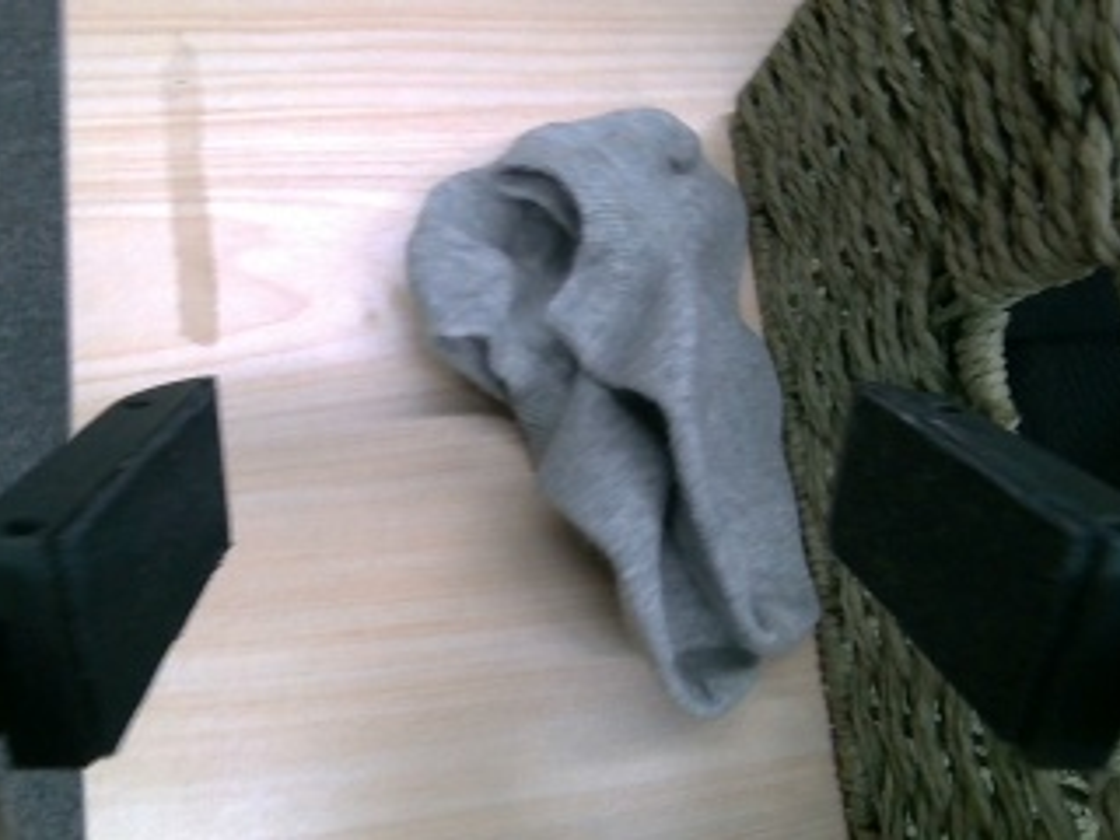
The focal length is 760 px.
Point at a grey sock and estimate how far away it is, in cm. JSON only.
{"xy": [575, 253], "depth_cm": 18.8}
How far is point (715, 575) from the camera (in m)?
0.179
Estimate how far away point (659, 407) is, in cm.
17.6
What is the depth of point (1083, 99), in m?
0.114
